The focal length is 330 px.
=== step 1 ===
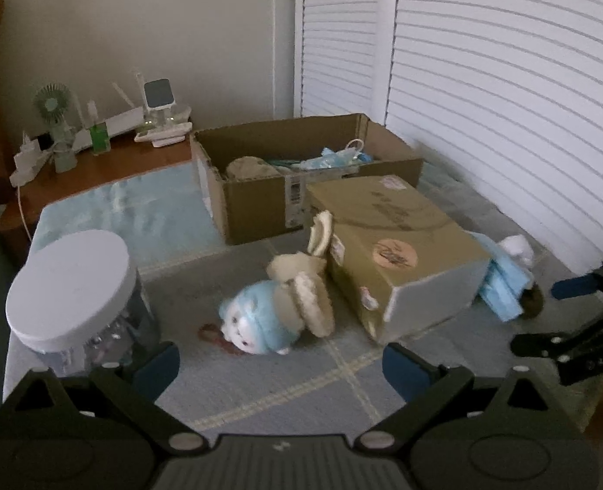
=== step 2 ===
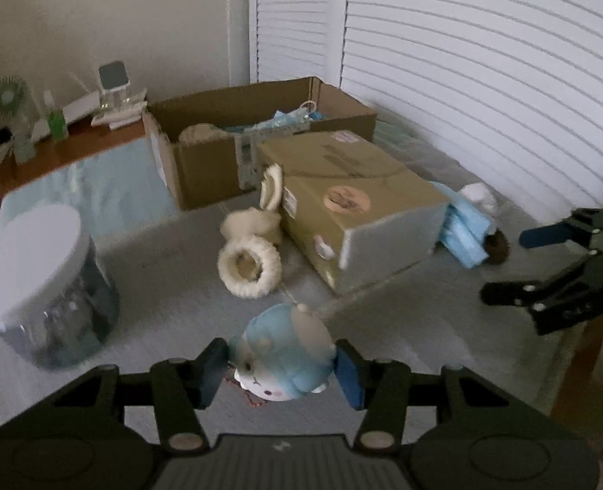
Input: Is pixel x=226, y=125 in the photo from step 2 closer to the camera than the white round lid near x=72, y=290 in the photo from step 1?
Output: No
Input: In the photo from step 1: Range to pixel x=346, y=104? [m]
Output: 0.730 m
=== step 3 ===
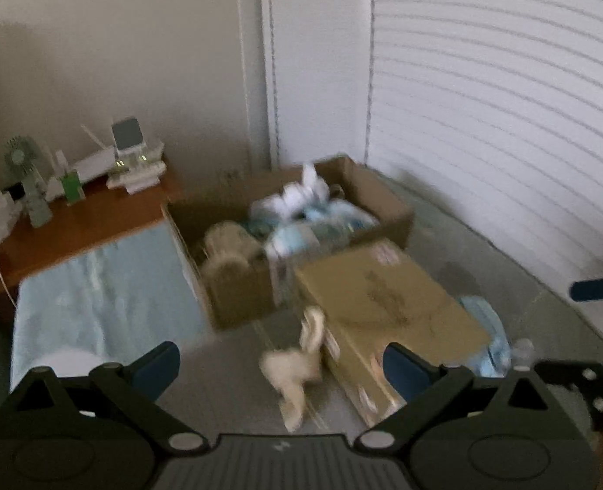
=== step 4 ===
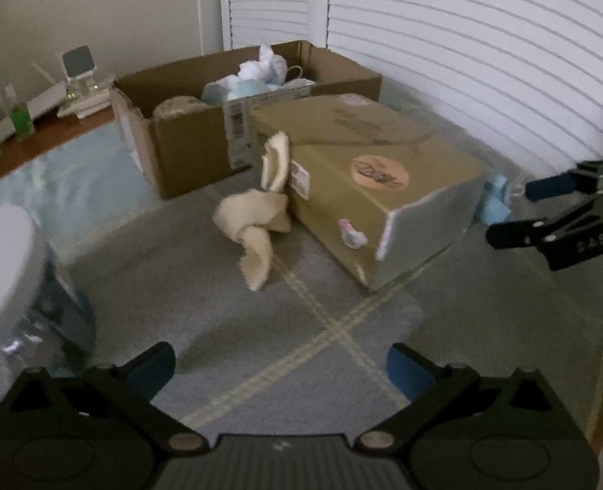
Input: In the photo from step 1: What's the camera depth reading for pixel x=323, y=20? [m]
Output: 0.694 m
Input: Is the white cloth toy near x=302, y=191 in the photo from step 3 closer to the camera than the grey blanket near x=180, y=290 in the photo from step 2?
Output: No
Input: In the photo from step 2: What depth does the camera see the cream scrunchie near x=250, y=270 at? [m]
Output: 0.224 m
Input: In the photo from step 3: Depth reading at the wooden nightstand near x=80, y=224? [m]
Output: 0.532 m
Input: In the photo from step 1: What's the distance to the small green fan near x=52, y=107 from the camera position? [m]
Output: 0.509 m
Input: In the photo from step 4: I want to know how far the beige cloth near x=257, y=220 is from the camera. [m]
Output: 0.183 m
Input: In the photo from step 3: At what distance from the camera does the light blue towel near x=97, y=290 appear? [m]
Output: 0.312 m
